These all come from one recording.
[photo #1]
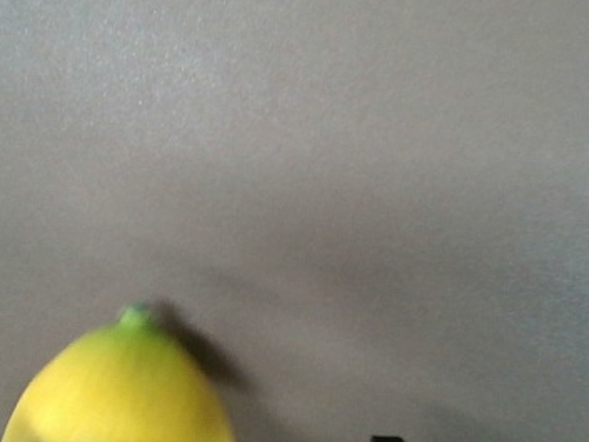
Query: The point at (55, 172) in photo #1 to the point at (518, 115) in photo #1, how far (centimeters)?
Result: 13.3 cm
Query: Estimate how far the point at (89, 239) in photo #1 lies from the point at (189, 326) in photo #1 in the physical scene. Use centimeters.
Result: 4.0 cm
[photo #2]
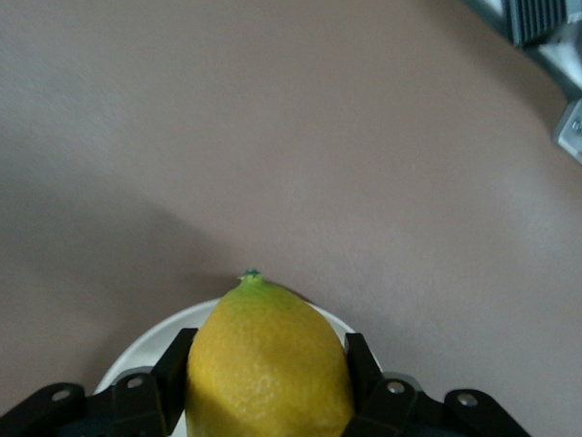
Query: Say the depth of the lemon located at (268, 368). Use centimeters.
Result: 11.1 cm
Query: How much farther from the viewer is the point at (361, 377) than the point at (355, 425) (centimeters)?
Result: 3.6 cm
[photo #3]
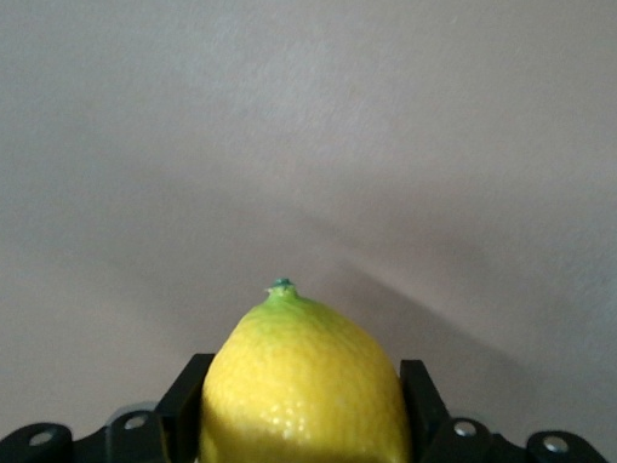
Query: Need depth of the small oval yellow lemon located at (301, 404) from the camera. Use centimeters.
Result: 11.4 cm
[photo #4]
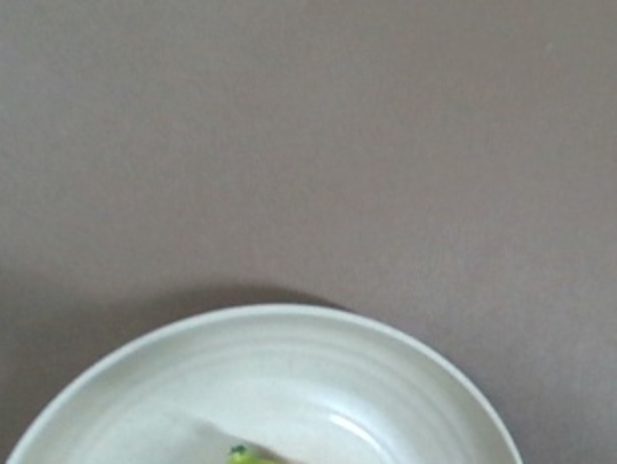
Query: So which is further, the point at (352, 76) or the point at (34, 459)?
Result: The point at (352, 76)
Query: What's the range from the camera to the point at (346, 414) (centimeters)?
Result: 27.4 cm
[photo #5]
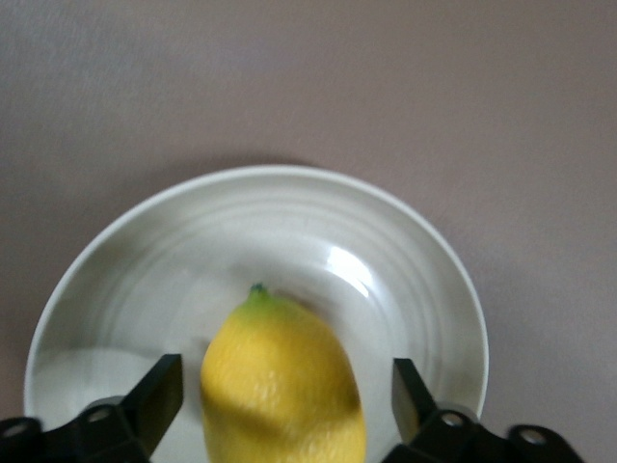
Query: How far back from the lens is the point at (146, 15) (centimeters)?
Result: 15.0 cm
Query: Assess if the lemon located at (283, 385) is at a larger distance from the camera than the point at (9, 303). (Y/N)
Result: N
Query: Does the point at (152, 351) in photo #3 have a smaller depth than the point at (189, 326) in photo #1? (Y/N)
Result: N
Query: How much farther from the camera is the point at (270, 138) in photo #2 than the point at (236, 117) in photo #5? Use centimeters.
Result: 9.0 cm
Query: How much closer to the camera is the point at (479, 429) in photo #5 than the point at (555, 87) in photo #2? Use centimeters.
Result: 20.0 cm
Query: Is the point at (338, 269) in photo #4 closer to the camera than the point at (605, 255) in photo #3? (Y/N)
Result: N
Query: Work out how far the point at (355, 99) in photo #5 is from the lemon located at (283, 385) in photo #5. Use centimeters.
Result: 12.4 cm
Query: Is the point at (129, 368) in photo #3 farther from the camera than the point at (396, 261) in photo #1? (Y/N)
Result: Y
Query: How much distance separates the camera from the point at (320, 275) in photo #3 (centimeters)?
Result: 21.3 cm
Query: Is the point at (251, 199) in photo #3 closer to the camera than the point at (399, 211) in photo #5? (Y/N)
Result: N
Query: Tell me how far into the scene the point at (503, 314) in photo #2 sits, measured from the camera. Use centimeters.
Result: 29.9 cm
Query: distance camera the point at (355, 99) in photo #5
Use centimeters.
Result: 16.9 cm
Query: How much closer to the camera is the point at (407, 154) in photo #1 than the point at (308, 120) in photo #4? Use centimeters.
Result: 9.7 cm
